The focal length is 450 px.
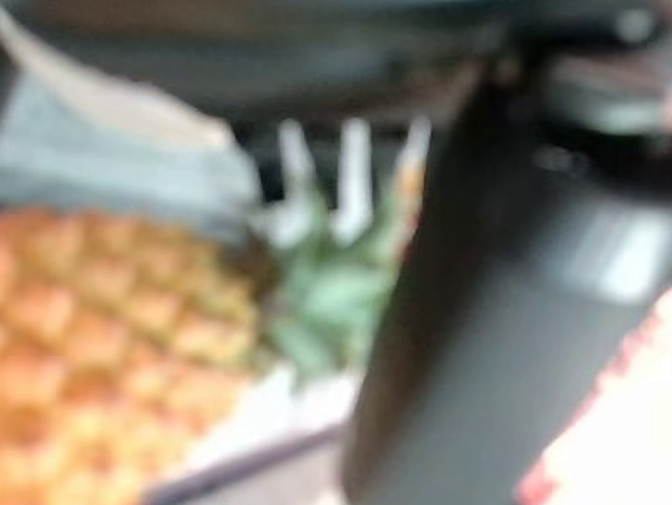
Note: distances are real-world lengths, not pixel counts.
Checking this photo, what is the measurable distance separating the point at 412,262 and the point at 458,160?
2.0 centimetres

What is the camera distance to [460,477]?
9.0 centimetres

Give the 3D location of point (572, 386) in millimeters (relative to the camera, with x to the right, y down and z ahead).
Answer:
(35, 20, 65)

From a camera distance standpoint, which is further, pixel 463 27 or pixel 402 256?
pixel 402 256

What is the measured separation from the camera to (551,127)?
4.5 cm

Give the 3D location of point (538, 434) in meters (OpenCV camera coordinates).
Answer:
(0.035, 0.031, 0.075)

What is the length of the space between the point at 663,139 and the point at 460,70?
0.085 ft

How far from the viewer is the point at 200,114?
78 mm

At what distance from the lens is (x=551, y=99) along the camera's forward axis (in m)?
0.05

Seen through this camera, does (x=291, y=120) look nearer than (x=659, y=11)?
No

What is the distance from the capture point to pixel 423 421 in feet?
0.27

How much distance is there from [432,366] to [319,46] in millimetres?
50

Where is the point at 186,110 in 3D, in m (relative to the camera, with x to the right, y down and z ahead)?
(-0.025, -0.024, 0.078)

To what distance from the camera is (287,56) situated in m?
0.06

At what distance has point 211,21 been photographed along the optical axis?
0.188ft

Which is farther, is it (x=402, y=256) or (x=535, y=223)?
(x=402, y=256)

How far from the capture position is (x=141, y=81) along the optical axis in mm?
71

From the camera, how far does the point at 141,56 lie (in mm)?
66

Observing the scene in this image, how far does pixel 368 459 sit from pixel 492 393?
45 mm

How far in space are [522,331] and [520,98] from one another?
0.03 metres
